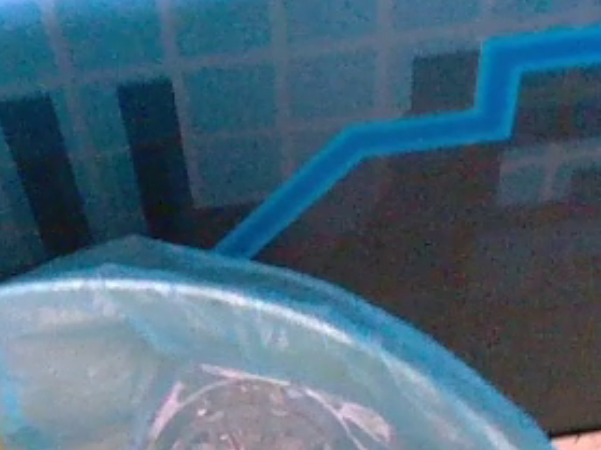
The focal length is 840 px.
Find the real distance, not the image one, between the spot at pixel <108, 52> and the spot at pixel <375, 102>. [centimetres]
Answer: 10.1
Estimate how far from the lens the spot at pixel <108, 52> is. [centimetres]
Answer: 28.3
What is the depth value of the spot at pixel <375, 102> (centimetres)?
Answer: 31.7
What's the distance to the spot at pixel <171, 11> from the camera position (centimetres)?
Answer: 27.6
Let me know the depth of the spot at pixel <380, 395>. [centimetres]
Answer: 19.8
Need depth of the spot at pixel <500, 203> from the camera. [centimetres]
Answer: 36.8
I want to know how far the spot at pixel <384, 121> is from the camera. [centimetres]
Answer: 32.5
